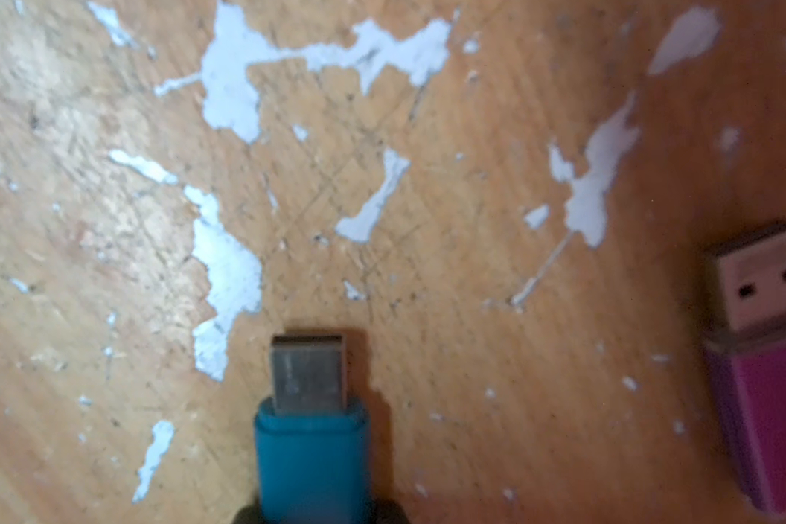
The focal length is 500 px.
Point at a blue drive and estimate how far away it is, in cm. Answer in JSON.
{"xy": [312, 450], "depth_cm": 8.5}
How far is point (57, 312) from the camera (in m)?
0.088
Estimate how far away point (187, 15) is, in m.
0.073
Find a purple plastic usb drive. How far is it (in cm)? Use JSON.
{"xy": [774, 347], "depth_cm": 7.6}
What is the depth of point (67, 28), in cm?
7.4
